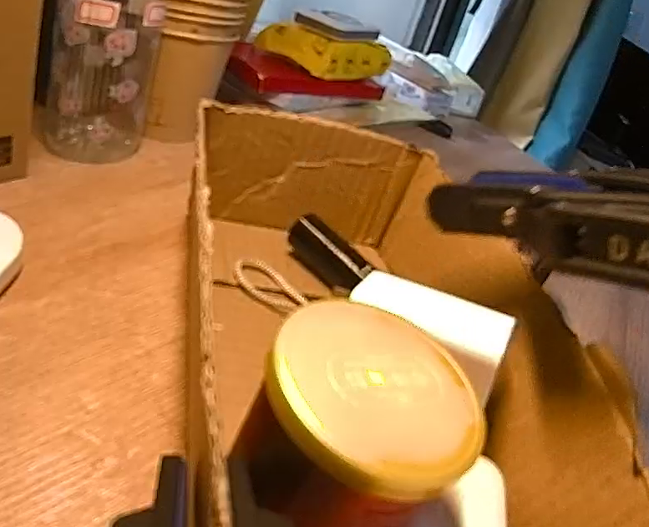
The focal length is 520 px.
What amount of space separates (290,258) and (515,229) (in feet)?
0.411

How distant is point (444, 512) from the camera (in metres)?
0.139

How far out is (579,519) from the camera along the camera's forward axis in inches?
5.30

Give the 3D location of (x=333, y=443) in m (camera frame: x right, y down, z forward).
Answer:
(0.003, 0.034, 0.095)

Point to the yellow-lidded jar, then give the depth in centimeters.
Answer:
[375,391], 11.2 centimeters

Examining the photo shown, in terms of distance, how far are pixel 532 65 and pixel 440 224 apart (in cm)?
115.0

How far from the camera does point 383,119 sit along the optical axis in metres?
0.536

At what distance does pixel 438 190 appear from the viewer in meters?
0.193

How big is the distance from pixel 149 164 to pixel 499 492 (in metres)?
0.264

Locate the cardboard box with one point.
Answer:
(212, 273)

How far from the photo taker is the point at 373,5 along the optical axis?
6.359 feet

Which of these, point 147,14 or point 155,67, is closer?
point 147,14

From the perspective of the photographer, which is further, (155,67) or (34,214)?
(155,67)

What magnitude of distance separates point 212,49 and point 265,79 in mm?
118

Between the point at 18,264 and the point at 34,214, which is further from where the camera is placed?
the point at 34,214

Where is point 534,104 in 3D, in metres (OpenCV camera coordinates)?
(0.532, -0.398, 1.153)

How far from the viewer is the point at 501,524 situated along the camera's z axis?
0.144 meters

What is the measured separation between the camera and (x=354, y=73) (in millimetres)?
503

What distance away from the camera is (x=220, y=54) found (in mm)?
319
